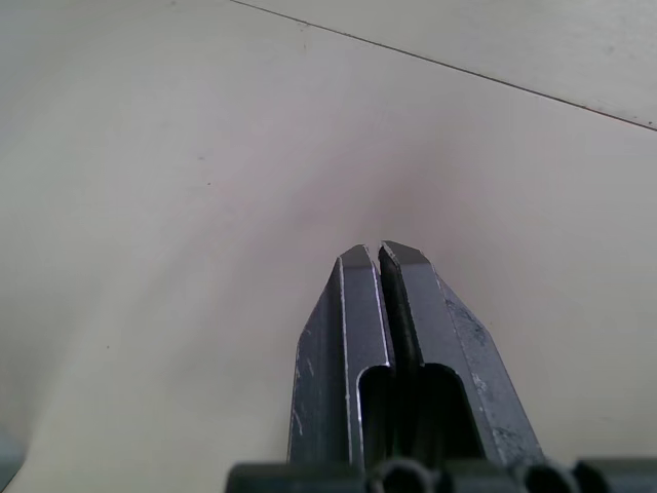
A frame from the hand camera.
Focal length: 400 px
**Would you say the surface at (x=273, y=30) sits under 100 mm away from the camera? Write 1 for yes and 0 for no.**
0

**Does the surface at (x=225, y=353) appear deeper in the image than the surface at (x=335, y=119)? Write 1 for yes and 0 for no.**
0

**How far is the surface at (x=335, y=119) to the surface at (x=273, y=30)? No need to be exact. Tell me briefly.**
About 64 mm, straight-line.

**Does the surface at (x=354, y=352) lie farther from the camera than the surface at (x=646, y=66)? Write 1 for yes and 0 for no.**
0

**What's the depth to the surface at (x=548, y=61)? No need to be exact. Tell me briefly.**
147 mm.

**What's the range from the camera to the surface at (x=152, y=127)? No need to be exact. Tell me briefly.**
Estimated at 156 mm.

